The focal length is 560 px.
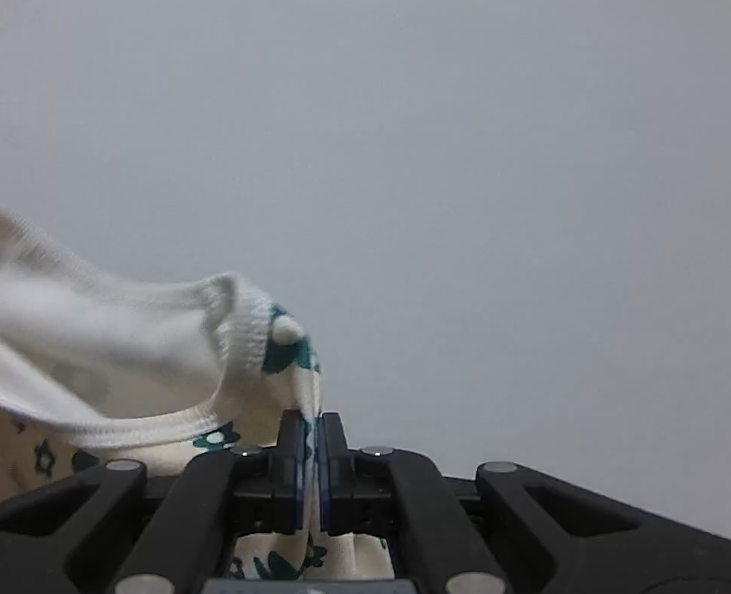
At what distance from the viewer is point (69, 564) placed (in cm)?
5.8

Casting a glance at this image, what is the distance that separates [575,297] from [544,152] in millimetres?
160

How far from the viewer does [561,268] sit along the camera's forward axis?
1.879 feet

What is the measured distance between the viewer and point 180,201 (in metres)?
0.617

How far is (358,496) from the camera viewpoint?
3.59 inches

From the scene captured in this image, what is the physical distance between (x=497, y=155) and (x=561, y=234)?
0.108 metres

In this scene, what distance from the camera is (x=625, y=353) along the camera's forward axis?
1.828 feet

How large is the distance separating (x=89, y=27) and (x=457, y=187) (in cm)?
55.1

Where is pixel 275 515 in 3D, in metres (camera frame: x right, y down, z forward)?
(-0.014, 0.036, 0.089)

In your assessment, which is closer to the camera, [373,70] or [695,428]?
[695,428]

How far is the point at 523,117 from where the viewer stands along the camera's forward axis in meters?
0.599

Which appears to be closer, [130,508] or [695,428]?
[130,508]

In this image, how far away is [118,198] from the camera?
24.60 inches

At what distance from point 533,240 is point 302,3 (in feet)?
1.315

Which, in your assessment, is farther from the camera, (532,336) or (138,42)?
(138,42)

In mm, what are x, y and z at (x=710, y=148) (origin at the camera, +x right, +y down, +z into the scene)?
(413, -173, 576)

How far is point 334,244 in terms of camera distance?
23.46 inches
